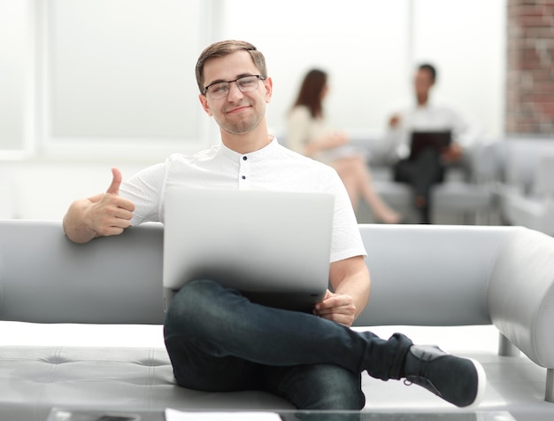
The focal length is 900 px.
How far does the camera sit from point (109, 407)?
1.74 m

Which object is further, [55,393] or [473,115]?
[473,115]

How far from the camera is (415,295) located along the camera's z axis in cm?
255

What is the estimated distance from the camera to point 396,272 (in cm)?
255

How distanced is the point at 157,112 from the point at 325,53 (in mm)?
2045

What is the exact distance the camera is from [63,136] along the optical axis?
10.2 meters

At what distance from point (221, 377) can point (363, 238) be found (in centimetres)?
67

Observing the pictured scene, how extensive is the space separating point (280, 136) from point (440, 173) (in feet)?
3.90

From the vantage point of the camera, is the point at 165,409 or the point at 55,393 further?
the point at 55,393

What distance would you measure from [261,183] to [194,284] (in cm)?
51

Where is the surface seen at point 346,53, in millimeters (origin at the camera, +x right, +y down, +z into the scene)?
(755, -1703, 9820)

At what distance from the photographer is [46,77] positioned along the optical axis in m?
10.1

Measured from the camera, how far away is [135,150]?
1027 cm

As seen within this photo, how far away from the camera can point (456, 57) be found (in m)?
9.61

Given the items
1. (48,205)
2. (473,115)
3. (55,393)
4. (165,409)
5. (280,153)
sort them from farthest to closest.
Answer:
(473,115) → (48,205) → (280,153) → (55,393) → (165,409)

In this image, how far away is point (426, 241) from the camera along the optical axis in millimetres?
2572

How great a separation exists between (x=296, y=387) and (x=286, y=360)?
7 cm

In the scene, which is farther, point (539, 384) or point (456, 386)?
point (539, 384)

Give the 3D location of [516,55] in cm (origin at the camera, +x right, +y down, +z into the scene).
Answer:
(201, -130, 759)

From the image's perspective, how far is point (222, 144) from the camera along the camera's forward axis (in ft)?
8.09

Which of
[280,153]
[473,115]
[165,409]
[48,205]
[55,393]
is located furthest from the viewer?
[473,115]

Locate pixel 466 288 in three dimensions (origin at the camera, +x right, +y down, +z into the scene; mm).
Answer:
(538, 221, 2559)

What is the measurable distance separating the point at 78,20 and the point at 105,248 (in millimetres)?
8131
